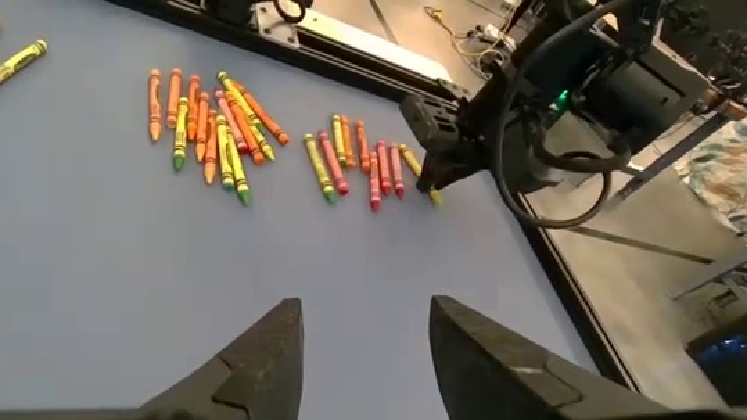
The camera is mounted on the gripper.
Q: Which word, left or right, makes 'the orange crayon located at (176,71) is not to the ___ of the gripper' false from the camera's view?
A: Left.
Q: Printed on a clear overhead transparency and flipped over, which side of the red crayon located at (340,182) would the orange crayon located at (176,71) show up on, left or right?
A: Right.
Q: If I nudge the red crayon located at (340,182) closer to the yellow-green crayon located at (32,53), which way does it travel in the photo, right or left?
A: Left.
